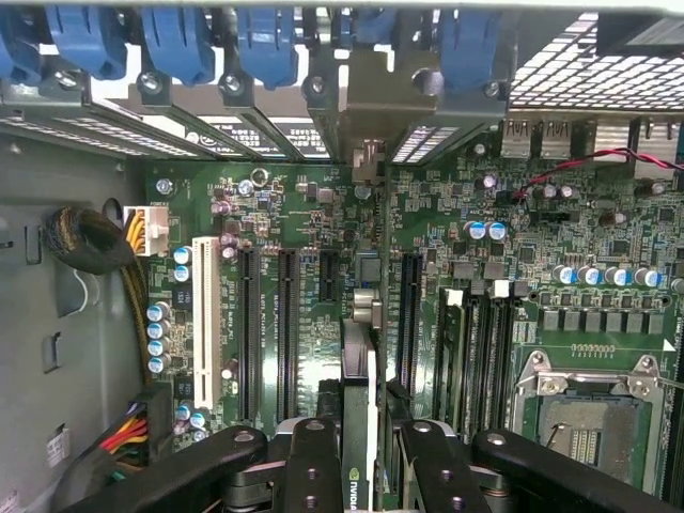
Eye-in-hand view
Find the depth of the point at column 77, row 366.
0.178 meters

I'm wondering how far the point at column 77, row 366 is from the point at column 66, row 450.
0.034 meters

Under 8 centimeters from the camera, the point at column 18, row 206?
nope

